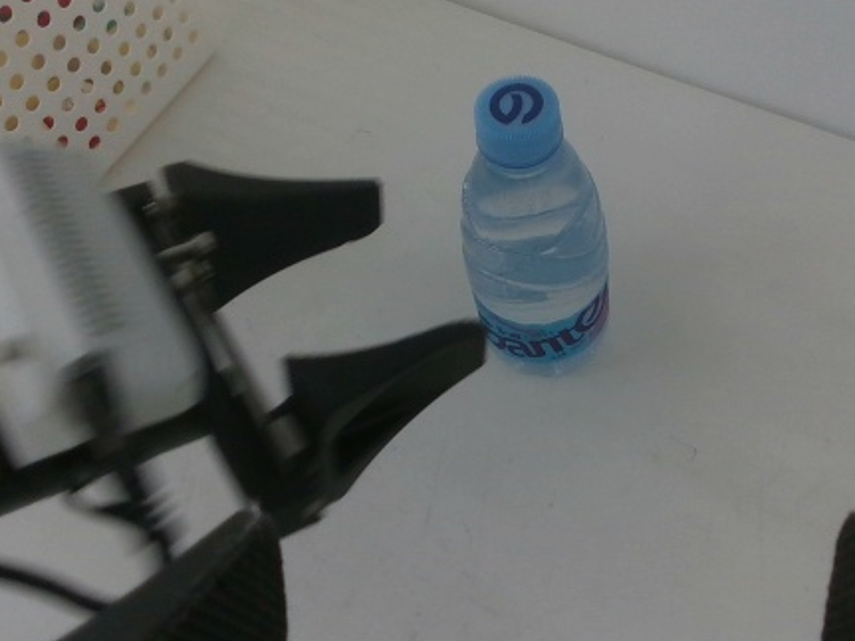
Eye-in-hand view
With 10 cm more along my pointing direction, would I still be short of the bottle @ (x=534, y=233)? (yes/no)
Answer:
yes
